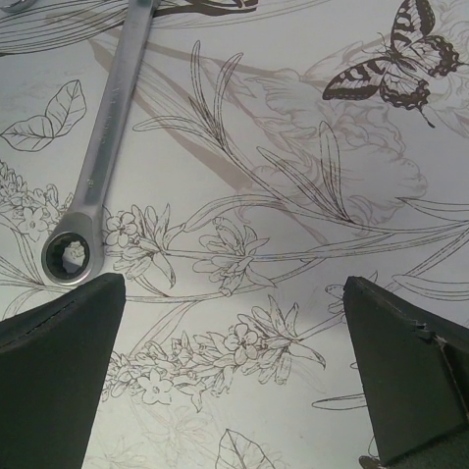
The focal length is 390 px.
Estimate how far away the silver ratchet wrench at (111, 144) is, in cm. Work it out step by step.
Actual size ≈ 15.8 cm
Opposite edges: (63, 284), (144, 53)
Apparent size = √((144 − 63)² + (284 − 53)²) = 245 px
Distance = focal length × actual size / apparent size = 390 × 15.8 / 245 = 25.2 cm
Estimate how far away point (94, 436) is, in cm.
22.2
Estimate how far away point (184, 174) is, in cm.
23.8
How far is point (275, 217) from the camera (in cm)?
22.6
